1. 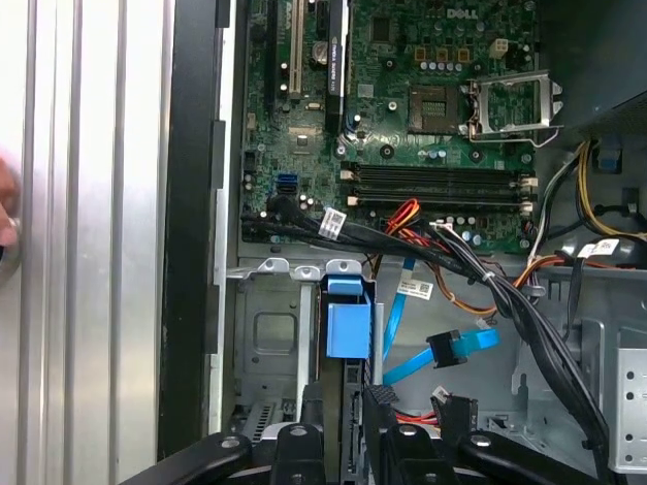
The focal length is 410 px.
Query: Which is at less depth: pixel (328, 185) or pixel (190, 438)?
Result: pixel (190, 438)
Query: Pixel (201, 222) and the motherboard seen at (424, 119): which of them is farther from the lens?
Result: the motherboard seen at (424, 119)
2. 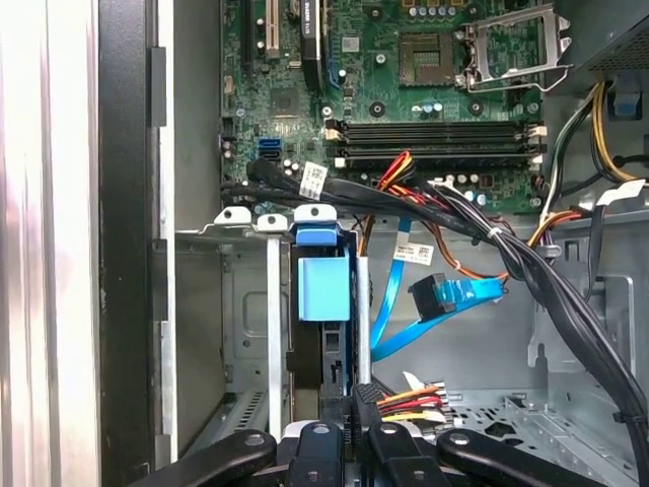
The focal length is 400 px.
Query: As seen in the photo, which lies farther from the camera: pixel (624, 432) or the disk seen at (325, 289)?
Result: pixel (624, 432)
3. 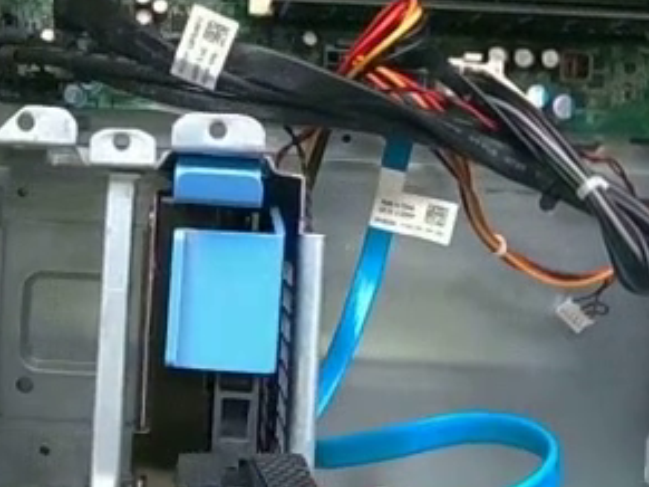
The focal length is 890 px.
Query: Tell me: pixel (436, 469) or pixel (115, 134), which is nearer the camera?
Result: pixel (115, 134)
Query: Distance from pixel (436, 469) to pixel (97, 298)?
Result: 13.8 centimetres
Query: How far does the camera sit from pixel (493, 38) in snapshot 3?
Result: 30.8 centimetres
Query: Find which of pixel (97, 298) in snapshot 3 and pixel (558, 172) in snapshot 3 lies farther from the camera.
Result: pixel (97, 298) in snapshot 3
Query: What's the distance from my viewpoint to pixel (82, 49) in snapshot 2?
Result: 33.2 centimetres
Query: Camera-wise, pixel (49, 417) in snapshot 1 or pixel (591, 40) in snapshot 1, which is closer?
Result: pixel (591, 40) in snapshot 1
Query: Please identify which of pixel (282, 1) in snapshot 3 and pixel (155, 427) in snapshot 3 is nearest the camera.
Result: pixel (155, 427) in snapshot 3
